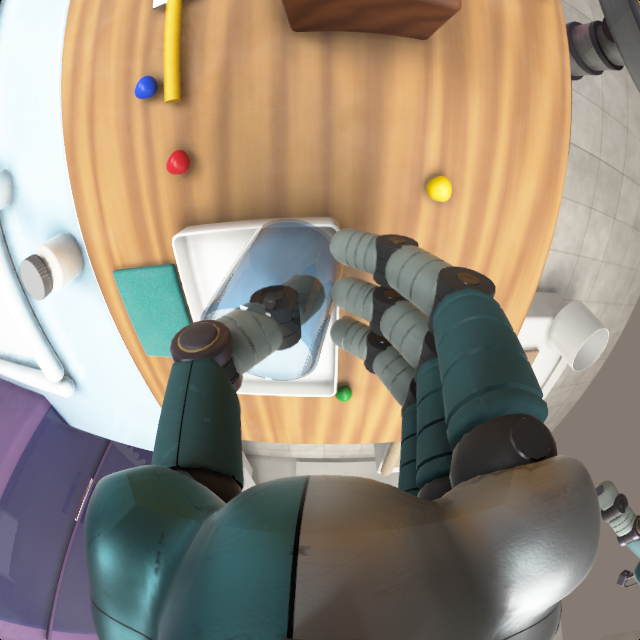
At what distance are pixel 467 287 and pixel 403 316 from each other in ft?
0.176

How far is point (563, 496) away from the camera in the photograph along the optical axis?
2.7 cm

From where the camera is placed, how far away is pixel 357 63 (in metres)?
0.157

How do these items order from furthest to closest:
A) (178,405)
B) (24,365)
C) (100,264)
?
(24,365) > (100,264) > (178,405)

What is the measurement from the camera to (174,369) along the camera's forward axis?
11.5 cm

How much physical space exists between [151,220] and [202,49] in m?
0.186

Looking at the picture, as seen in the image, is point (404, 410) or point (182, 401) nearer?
point (182, 401)

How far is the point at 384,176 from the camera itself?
21.9cm

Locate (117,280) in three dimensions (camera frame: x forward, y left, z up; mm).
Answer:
(274, 254, 50)

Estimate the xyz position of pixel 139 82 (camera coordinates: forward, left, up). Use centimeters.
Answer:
(13.9, 16.3, 21.4)

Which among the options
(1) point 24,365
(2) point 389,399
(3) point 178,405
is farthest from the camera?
(1) point 24,365

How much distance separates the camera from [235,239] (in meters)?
0.254

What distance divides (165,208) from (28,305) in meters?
0.425

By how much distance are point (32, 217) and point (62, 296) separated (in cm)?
14.4

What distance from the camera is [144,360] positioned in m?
0.363

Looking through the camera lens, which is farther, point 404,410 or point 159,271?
point 159,271

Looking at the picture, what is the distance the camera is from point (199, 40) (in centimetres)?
13.6

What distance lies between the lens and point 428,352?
12.8 cm

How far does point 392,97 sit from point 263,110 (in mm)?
113

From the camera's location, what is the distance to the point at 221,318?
0.489 ft

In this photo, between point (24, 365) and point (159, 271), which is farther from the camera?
point (24, 365)

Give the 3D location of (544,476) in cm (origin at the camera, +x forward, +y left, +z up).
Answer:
(3.3, -4.3, -3.0)

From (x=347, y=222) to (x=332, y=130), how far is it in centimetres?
8.9
